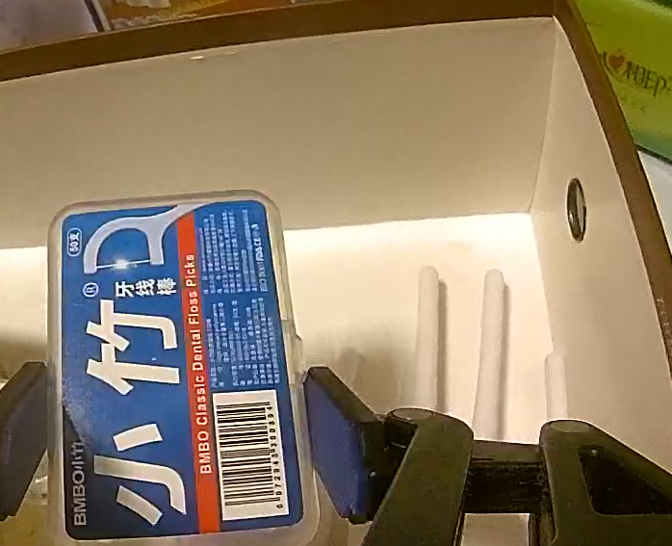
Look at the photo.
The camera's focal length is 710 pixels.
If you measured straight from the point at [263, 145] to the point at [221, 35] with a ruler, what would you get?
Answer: 5.1cm
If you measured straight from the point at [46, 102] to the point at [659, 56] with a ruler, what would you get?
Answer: 23.6cm
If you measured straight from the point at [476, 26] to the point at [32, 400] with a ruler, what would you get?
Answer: 16.8cm
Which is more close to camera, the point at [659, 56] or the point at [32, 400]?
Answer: the point at [32, 400]
